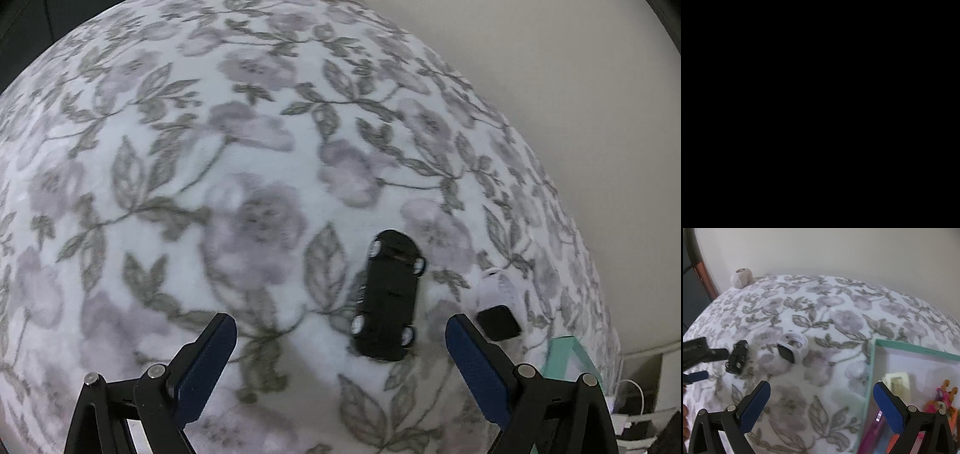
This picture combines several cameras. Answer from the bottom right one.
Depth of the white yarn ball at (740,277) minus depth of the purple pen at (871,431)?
315 mm.
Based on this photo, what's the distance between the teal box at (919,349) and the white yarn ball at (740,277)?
657 mm.
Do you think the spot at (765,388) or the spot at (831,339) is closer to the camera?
The spot at (765,388).
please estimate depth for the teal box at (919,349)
160 mm.
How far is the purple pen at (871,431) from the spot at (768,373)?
175 mm.
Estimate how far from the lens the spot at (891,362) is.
176 mm.
